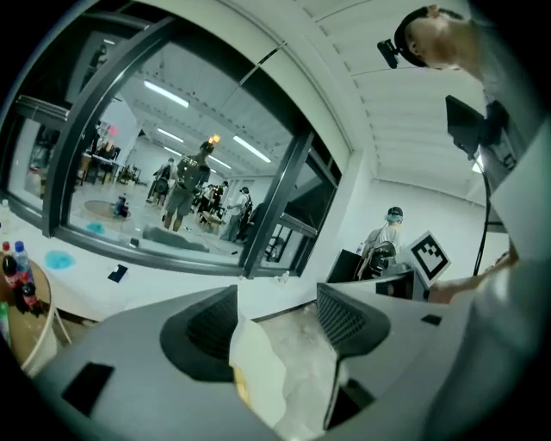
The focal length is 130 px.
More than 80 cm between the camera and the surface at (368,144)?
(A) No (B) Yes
B
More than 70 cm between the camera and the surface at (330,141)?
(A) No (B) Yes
B
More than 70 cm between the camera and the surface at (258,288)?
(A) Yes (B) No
A
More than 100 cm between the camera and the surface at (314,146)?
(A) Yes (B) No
A
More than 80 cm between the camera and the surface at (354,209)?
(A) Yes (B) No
A
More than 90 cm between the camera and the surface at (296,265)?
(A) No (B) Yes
B
